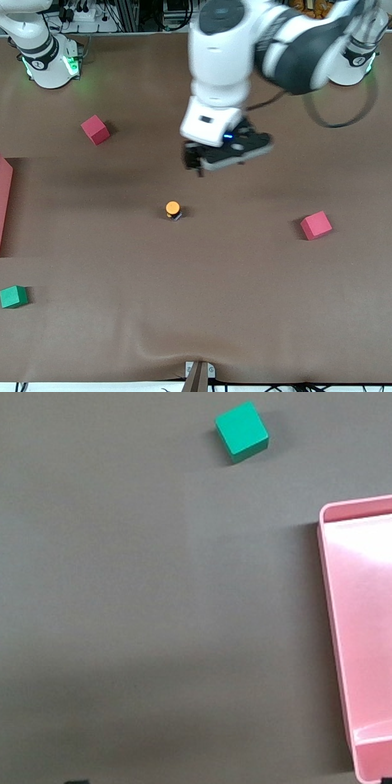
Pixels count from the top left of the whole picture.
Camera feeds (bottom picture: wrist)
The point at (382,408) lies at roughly 24.0 in from the camera.
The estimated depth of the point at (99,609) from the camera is 26.1 in.
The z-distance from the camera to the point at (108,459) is 25.9 in.
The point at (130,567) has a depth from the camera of 25.9 in.
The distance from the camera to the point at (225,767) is 25.5 in.
